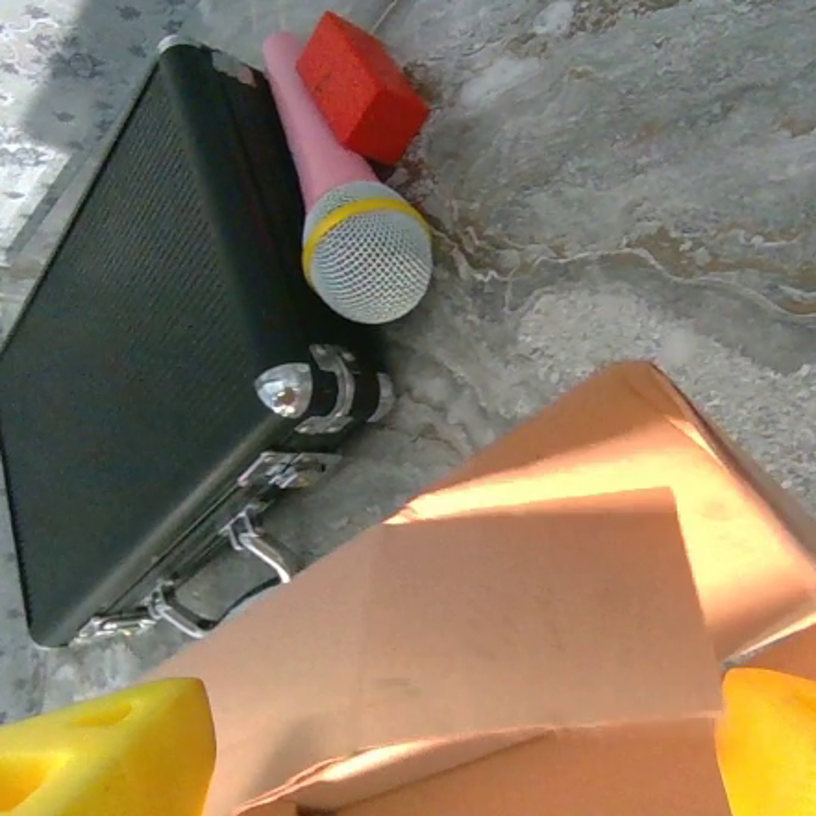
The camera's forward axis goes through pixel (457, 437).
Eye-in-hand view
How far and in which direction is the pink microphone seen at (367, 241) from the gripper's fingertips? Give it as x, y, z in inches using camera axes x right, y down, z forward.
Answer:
-1.4, -4.3, 6.9
